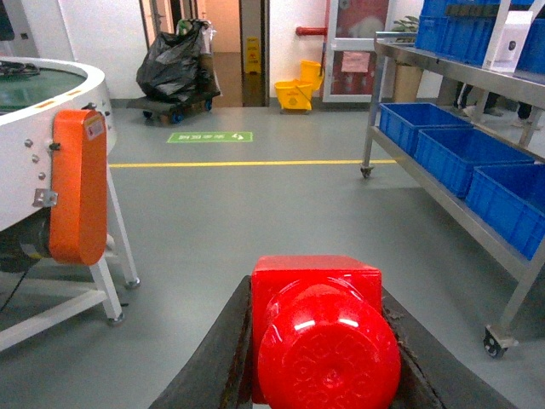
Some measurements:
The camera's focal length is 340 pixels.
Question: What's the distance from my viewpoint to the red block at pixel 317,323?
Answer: 0.06 meters

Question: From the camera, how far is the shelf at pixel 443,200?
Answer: 1.49 meters

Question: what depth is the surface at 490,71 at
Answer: 1.23 meters

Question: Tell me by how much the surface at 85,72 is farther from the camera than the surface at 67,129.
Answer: 0.54 meters

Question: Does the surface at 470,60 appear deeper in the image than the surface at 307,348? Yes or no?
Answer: yes

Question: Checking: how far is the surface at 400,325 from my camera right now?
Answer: 0.07 meters

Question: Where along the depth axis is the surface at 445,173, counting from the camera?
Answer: 1.52 meters

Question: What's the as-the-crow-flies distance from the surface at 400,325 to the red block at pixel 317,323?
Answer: 0.02 meters

